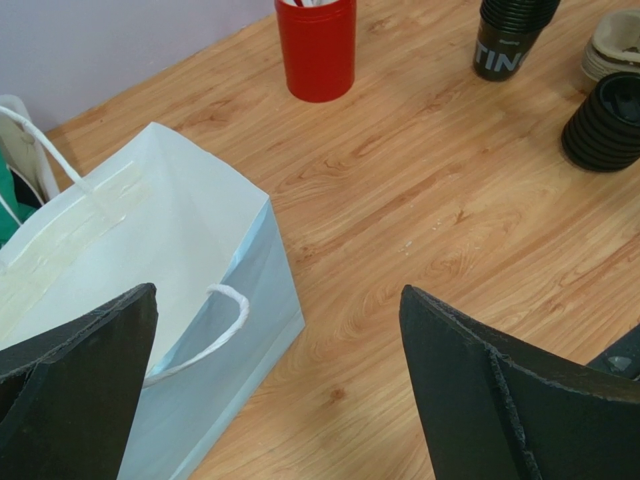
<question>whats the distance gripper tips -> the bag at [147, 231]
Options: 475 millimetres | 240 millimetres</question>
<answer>240 millimetres</answer>
